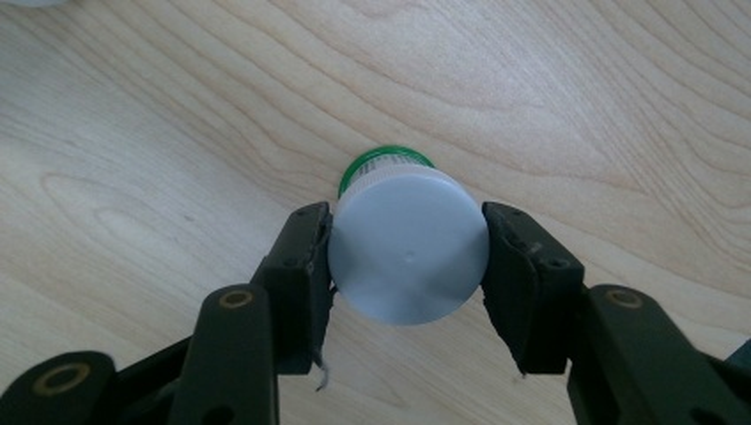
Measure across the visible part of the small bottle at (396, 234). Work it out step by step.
Physical size: about 3.6 cm
Edges: (333, 222), (487, 253)
Size in the image = sqrt((487 - 333)^2 + (253 - 222)^2) = 157 px
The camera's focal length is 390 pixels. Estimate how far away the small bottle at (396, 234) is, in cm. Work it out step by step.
Depth = focal length * physical size / size in the image = 390 * 3.6 / 157 = 8.9 cm
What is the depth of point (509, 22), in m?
0.127
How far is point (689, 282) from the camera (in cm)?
15.7
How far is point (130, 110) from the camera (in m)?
0.134
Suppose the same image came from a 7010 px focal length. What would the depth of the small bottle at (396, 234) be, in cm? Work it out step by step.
Depth = focal length * physical size / size in the image = 7010 * 3.6 / 157 = 160.7 cm
